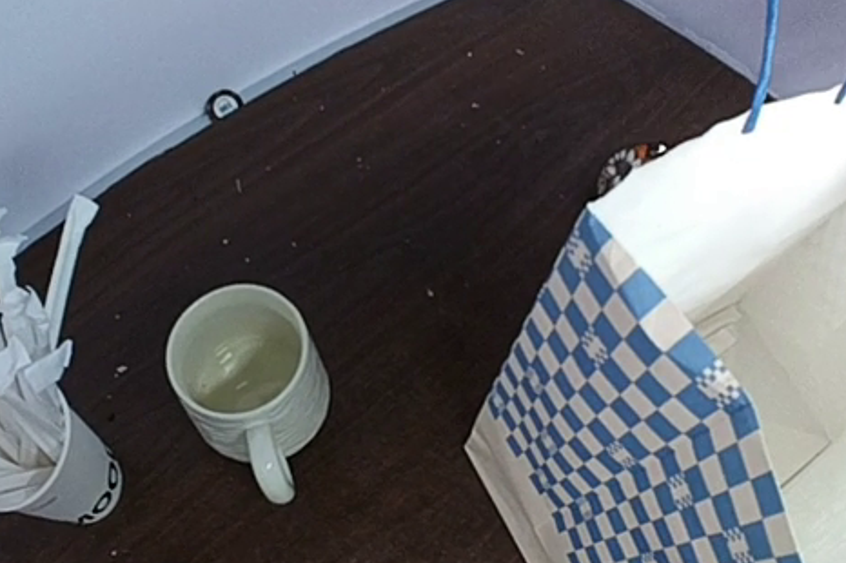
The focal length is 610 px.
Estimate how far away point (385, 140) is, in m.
0.567
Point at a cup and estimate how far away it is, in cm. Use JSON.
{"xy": [245, 369], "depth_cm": 42.3}
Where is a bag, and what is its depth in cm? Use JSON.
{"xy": [770, 375], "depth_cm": 43.0}
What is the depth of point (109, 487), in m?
0.364
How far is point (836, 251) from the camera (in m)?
0.347
